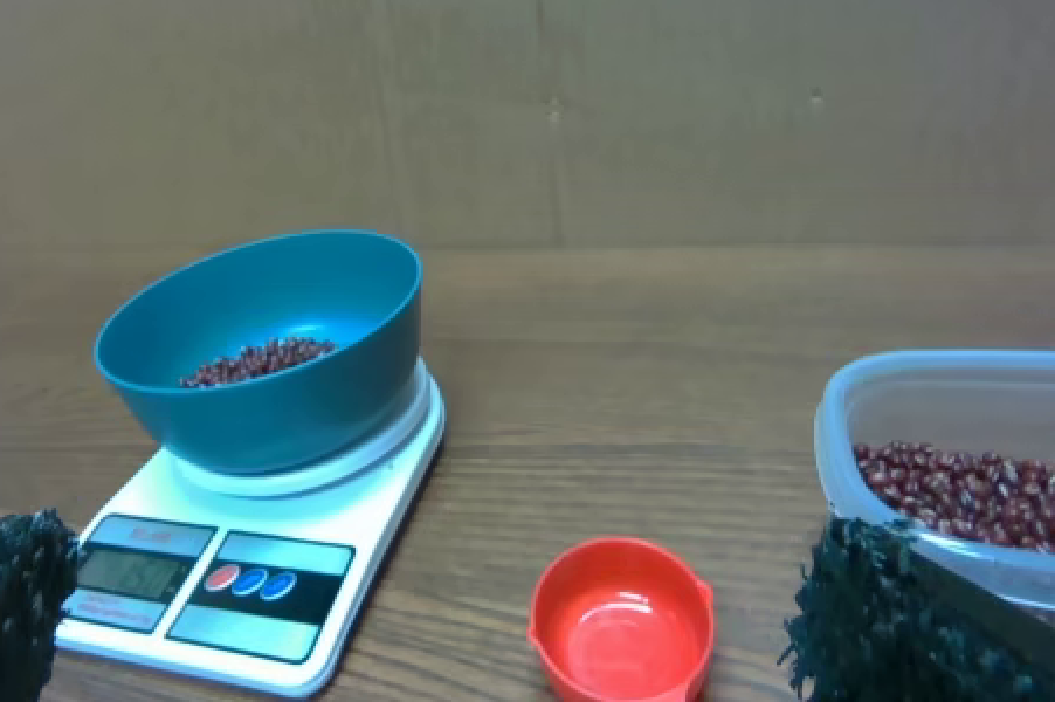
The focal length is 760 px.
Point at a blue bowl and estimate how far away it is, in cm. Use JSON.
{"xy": [323, 284], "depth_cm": 46.6}
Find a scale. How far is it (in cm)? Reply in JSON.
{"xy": [230, 560], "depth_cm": 34.0}
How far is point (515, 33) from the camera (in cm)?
58.9
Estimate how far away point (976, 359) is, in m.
0.298
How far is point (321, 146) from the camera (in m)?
0.687
